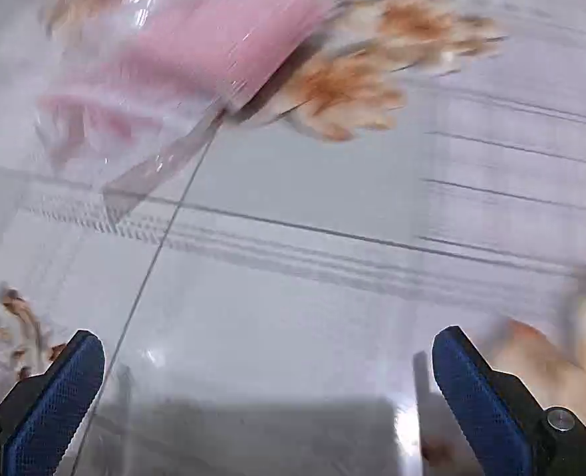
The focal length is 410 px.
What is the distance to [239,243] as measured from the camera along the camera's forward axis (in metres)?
0.160

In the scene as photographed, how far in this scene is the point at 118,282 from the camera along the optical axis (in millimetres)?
157

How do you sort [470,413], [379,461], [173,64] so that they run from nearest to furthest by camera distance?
[470,413]
[379,461]
[173,64]

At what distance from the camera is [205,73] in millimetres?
181

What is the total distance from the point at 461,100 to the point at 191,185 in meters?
0.139

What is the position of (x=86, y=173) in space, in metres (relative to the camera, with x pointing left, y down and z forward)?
(0.106, -0.032, 0.190)

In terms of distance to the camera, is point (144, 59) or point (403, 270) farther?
point (144, 59)

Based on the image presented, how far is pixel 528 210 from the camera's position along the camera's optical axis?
0.501 ft

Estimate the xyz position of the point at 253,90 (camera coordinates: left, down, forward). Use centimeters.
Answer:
(1.9, -7.1, 19.0)

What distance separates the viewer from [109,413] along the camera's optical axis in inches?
5.10

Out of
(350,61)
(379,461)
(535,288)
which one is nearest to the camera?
(379,461)

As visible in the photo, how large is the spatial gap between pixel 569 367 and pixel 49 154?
0.270 m

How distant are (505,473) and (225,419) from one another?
0.091 m

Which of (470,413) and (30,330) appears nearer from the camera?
(470,413)

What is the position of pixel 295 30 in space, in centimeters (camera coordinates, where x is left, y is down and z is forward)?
(-0.3, -10.8, 19.7)

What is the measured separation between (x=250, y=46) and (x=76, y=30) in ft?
0.665

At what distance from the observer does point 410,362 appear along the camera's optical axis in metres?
0.130

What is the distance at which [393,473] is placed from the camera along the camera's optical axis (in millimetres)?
112

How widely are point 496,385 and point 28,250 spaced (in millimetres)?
197

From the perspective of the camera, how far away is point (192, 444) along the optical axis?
123 millimetres

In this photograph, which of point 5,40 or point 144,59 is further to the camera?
point 5,40

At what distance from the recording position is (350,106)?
0.192 m
